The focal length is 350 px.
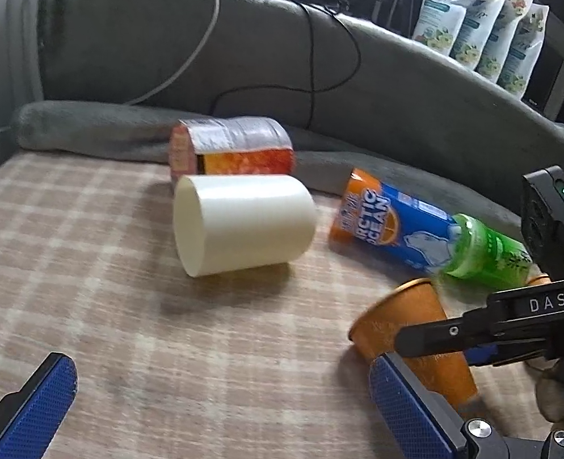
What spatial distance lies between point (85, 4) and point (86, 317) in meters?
0.333

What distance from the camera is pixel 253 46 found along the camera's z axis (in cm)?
33.7

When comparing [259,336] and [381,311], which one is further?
[259,336]

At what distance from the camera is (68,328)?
0.185 m

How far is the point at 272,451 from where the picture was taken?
0.169 meters

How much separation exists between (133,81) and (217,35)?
0.110m

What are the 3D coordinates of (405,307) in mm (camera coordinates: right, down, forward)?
(78, 46, 205)

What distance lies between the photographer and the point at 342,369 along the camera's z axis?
0.748 ft

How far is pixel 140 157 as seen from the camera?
34.6 cm

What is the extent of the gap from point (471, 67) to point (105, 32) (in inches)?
22.48

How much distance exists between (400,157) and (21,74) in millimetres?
493

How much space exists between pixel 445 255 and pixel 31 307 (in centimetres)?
34.3

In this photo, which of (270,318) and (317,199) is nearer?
(270,318)

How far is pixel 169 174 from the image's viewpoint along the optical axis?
1.134 ft

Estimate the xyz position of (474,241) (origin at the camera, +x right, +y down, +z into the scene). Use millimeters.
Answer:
(194, 8, 312)

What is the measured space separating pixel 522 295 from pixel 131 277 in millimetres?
246

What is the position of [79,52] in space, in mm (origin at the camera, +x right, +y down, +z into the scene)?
(-222, -211, 316)

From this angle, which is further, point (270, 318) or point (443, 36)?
point (443, 36)

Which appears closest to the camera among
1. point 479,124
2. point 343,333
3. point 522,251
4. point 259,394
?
point 259,394

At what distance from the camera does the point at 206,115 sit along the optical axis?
1.275ft

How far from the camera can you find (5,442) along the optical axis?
48 millimetres

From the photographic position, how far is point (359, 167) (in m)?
0.388

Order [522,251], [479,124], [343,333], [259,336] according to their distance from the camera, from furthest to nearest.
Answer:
1. [479,124]
2. [522,251]
3. [343,333]
4. [259,336]
